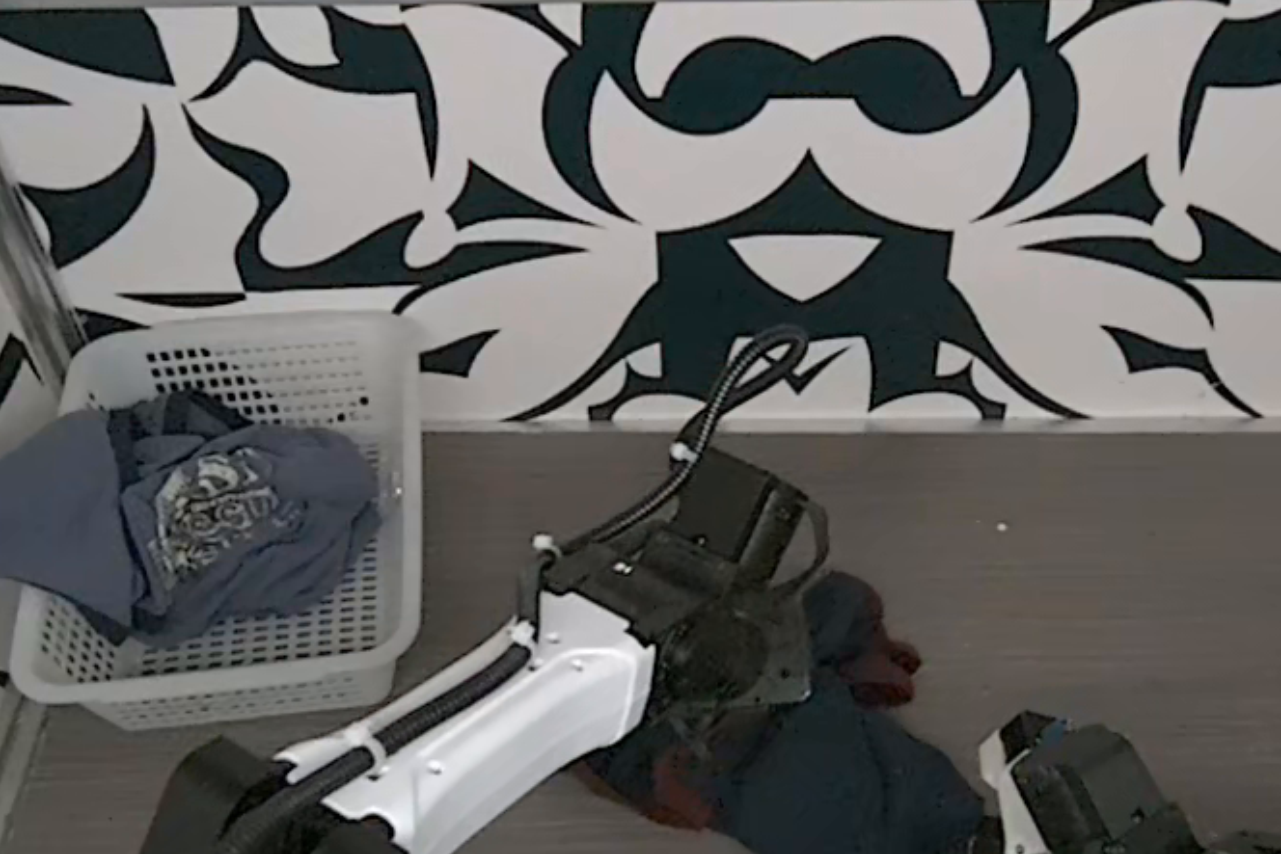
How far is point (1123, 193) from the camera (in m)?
1.11
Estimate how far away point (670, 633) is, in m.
0.66
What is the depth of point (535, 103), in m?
1.05
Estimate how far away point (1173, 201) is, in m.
1.12
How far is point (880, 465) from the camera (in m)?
1.27
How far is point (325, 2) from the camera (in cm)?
98.8
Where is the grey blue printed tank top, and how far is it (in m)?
(105, 509), 1.030 m
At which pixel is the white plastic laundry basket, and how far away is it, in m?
(355, 380), 1.202 m
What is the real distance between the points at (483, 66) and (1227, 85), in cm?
53.0
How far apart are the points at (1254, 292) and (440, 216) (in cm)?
65.5
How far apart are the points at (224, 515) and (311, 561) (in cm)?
7.2
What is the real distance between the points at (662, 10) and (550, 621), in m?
0.54
